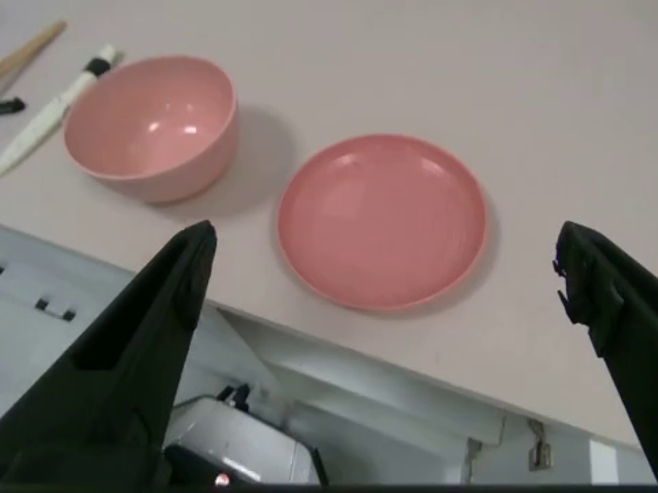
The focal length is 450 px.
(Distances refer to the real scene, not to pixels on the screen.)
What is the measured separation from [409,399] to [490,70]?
17.39 inches

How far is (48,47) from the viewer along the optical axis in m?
0.569

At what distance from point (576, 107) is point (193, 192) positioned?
1.189 ft

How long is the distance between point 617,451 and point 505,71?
0.358 m

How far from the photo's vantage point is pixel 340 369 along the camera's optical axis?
0.667m

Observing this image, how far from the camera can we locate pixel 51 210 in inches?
16.63

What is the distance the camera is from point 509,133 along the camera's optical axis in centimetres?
40.4

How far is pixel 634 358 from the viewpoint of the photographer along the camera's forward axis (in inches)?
3.42

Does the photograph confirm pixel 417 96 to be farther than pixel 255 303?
Yes

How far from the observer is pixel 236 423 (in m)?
1.040

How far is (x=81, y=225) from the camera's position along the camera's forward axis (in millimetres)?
408

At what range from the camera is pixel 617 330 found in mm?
93

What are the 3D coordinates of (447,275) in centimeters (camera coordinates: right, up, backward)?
(8.9, -2.2, -33.0)

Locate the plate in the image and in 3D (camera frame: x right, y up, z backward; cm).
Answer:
(383, 221), at (4.5, 2.1, -36.8)

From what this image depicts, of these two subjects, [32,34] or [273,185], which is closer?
[273,185]

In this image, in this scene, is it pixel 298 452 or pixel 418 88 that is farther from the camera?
pixel 298 452

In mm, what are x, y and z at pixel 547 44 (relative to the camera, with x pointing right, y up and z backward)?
(234, 217, -462)

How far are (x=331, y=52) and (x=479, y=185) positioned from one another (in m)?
0.252
